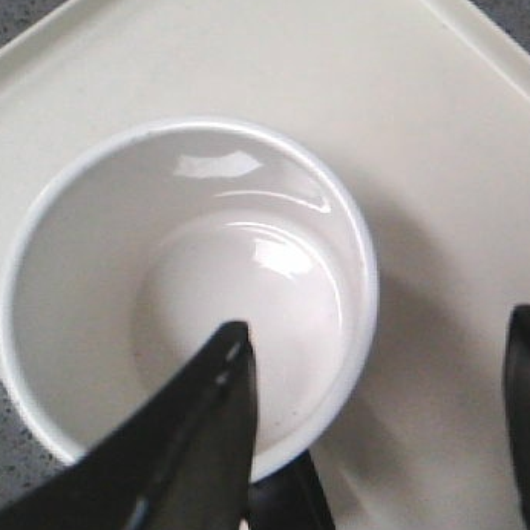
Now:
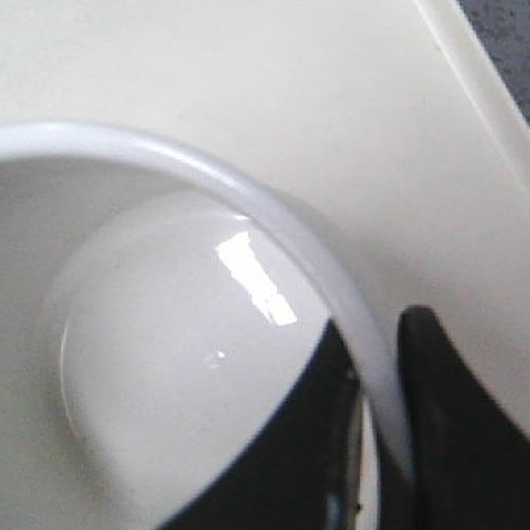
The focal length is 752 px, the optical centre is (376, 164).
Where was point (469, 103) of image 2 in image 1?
[483, 63]
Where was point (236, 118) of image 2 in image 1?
[290, 124]
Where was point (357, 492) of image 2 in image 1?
on the gripper
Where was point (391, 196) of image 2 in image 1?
[438, 155]
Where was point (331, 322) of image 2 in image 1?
moved
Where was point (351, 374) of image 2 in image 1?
on the gripper
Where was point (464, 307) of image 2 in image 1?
out of view
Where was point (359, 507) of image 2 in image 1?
on the gripper
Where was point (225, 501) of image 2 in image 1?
on the gripper
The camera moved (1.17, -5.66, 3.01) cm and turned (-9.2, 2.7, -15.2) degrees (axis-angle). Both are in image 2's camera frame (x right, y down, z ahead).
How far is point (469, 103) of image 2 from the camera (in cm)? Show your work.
Match in image 1: (483, 63)
Lens distortion: small
Without the rotation = (483, 63) rotated by (9.2, -2.7, 15.2) degrees = (490, -33)
Disparity in y = -33 - 103 = -136 px
Pixels from centre = -33 - 164 = -197 px
Depth = (focal length · move down - pixels from centre · move ahead) / disparity = (752 · (-5.66) - (-197) · 3.01) / (-136) = (-4256.32 - (-592.97)) / (-136) = -3663.35 / (-136) = 26.9 cm
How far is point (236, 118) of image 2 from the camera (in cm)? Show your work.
Match in image 1: (290, 124)
Lens distortion: small
Without the rotation = (290, 124) rotated by (9.2, -2.7, 15.2) degrees = (282, -25)
Disparity in y = -25 - 118 = -143 px
Pixels from centre = -25 - 164 = -189 px
Depth = (focal length · move down - pixels from centre · move ahead) / disparity = (752 · (-5.66) - (-189) · 3.01) / (-143) = (-4256.32 - (-568.89)) / (-143) = -3687.43 / (-143) = 25.8 cm
